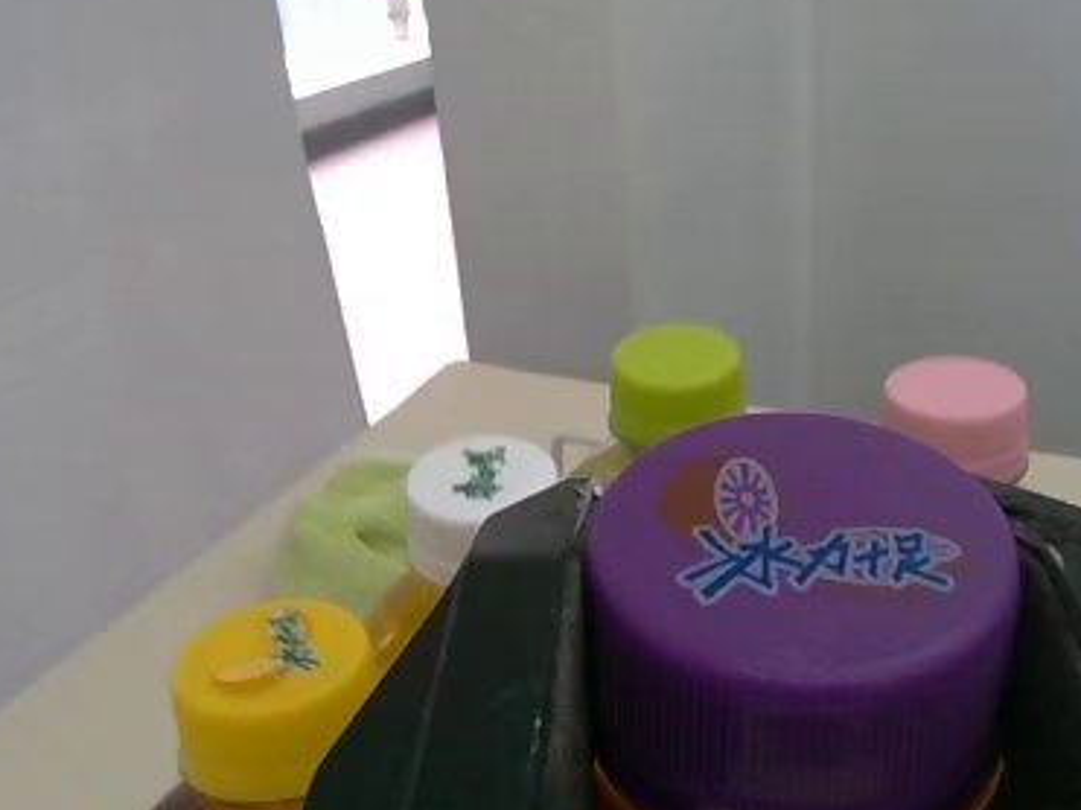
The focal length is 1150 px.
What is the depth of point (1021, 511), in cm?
8.6
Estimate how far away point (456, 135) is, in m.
1.061
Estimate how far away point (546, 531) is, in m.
0.082
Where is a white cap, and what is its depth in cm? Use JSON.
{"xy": [482, 473], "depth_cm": 23.9}
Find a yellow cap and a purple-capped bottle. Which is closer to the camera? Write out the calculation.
Yellow cap: pixel (275, 677), depth ≈ 17.6 cm
Purple-capped bottle: pixel (799, 575), depth ≈ 7.7 cm
Comparison: 7.7 < 17.6
Answer: purple-capped bottle
